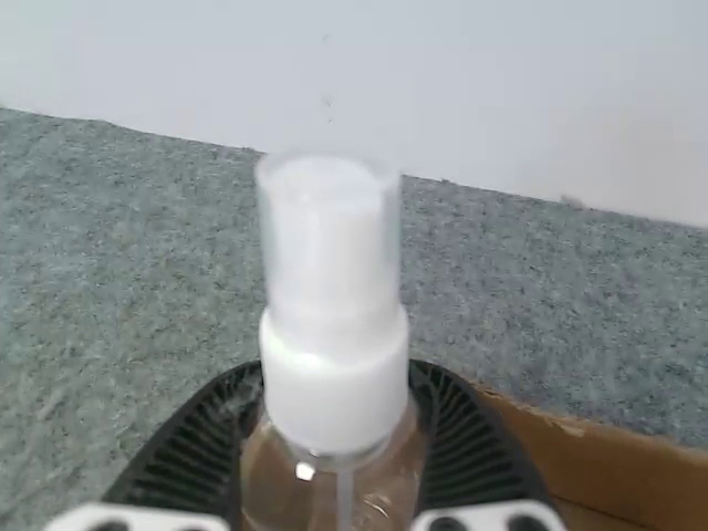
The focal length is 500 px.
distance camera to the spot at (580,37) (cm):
35
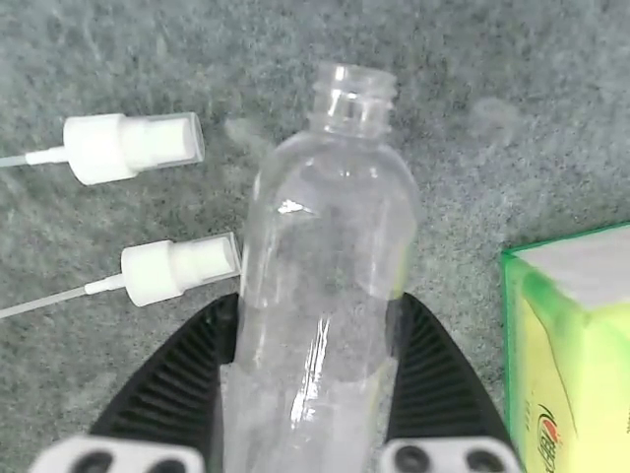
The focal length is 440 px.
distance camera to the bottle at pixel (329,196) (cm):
13
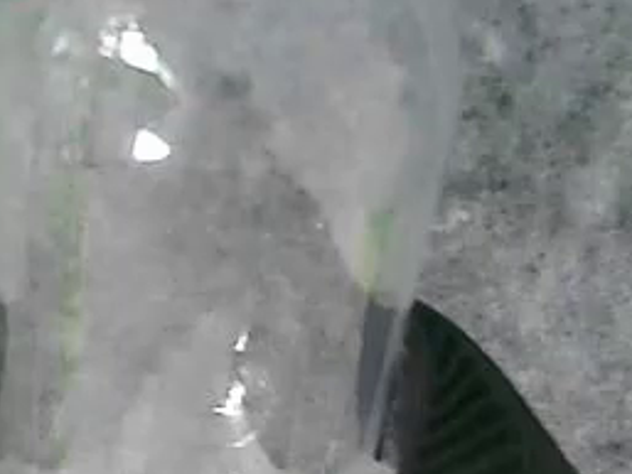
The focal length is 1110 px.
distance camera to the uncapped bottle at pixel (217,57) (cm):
11
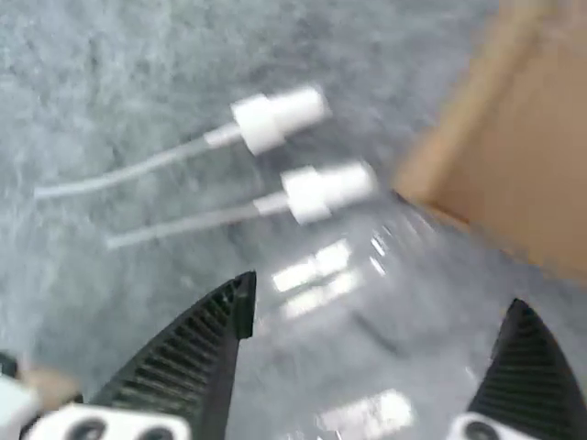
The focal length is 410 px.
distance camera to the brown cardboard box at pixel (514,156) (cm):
21
